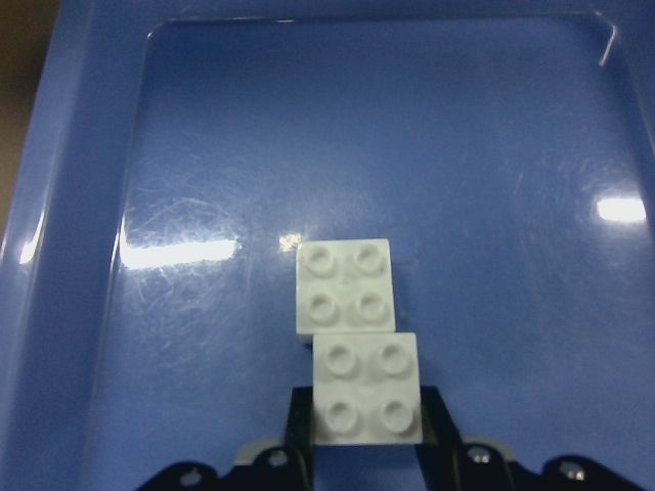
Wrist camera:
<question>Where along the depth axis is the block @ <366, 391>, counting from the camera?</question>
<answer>6 inches.</answer>
